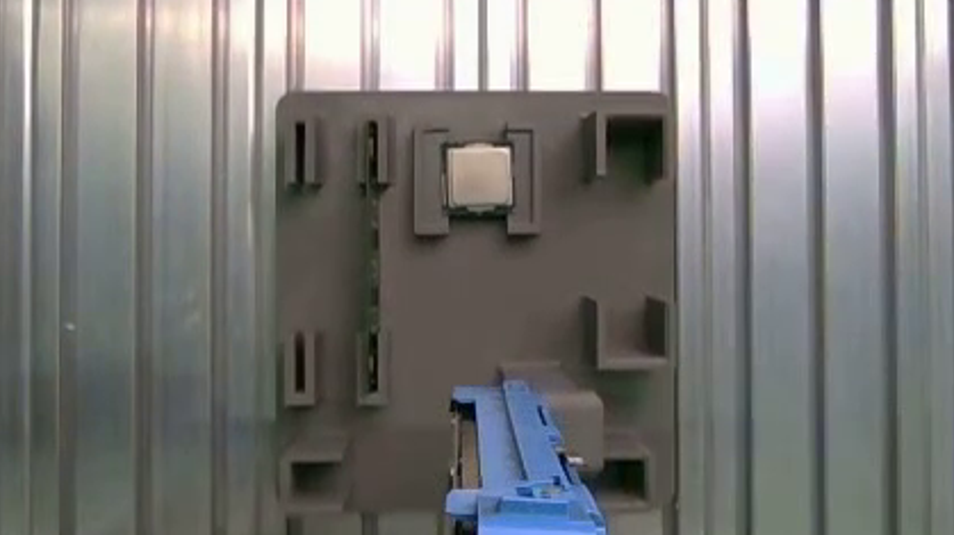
Is the small square chip too wide for a parallel gripper with a 1.9 cm stroke?
A. Yes
B. No
A.
Compared to the small square chip, is the fixture down or up on screen?
A. down
B. up
A.
